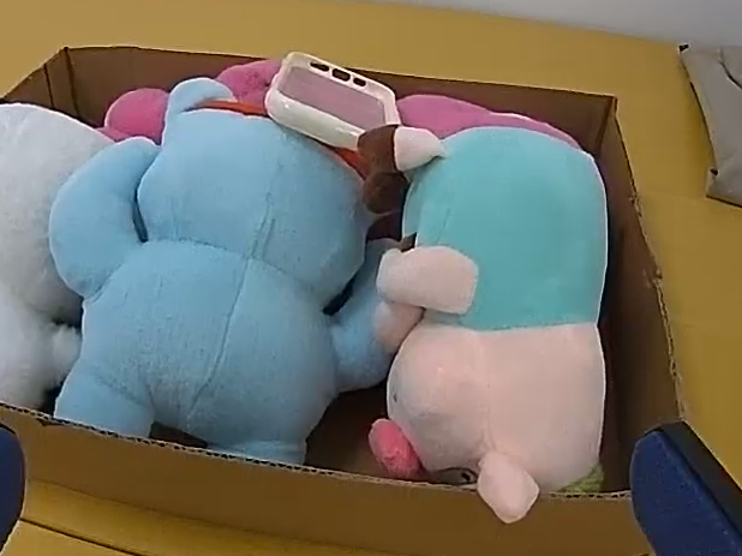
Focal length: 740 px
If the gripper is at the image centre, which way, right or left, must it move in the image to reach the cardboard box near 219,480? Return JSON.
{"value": "left"}

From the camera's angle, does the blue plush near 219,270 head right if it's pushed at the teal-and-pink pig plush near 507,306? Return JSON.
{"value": "yes"}

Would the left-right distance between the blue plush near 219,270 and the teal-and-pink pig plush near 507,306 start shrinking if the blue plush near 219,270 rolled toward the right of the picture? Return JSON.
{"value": "yes"}

